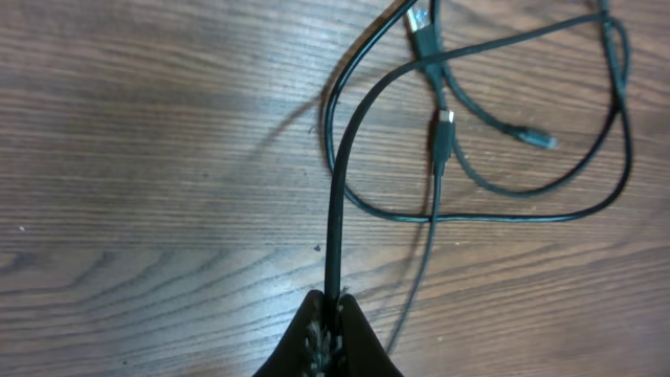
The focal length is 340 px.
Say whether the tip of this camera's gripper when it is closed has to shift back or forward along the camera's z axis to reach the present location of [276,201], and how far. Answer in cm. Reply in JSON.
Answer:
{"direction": "forward", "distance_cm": 11.0}

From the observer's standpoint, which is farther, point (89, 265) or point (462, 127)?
point (462, 127)

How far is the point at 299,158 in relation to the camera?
202 mm

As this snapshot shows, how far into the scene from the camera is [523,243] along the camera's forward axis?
0.876 feet

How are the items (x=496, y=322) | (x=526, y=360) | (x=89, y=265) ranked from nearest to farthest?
1. (x=89, y=265)
2. (x=496, y=322)
3. (x=526, y=360)

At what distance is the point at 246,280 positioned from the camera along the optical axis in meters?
0.214

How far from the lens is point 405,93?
8.19 inches

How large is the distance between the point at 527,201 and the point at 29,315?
32.7 centimetres

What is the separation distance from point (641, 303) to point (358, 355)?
40.5cm

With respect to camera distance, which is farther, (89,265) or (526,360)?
(526,360)

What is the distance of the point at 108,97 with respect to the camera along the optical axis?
16.8 centimetres

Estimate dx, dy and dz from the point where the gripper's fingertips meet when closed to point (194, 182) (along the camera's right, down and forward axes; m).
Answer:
(-0.078, -0.037, 0.095)

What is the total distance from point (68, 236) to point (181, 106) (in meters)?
0.093

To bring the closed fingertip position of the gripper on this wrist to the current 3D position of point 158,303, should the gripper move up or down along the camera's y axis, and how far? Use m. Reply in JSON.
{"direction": "down", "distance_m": 0.035}

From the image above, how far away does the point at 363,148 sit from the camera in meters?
0.211

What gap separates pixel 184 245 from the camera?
0.650 feet

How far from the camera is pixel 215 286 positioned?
210 mm

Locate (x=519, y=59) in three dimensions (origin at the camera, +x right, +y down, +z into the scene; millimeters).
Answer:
(121, -86, 222)

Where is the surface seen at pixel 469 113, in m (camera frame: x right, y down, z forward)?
(0.088, -0.050, 0.223)

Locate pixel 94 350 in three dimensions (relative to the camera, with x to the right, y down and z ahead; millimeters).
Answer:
(-144, 96, 200)

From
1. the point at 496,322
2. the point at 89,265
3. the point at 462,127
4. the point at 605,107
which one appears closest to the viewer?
the point at 89,265

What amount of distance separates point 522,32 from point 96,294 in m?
0.305

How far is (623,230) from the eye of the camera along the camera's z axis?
293 millimetres

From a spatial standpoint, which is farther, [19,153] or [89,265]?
[89,265]

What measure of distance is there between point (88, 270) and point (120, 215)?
3.8 cm

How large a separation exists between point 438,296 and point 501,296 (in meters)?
0.061

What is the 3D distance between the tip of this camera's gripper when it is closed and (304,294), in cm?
13.9
